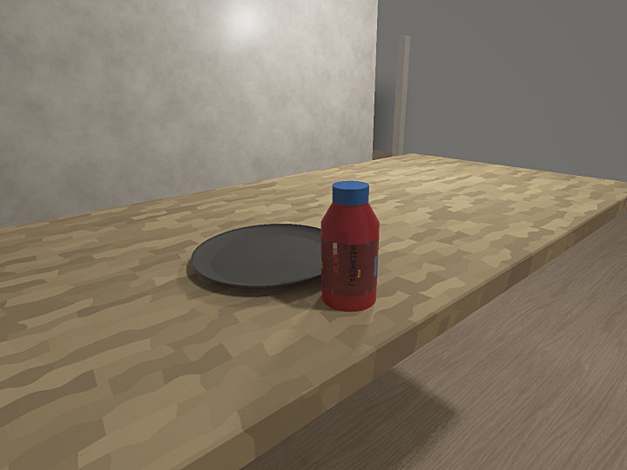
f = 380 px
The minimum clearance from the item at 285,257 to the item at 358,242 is 0.008 metres.
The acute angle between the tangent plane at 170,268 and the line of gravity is 90°.
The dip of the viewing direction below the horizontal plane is 21°.
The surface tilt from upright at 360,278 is 0°.
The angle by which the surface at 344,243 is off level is 89°.
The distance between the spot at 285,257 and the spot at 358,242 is 0.141 metres.
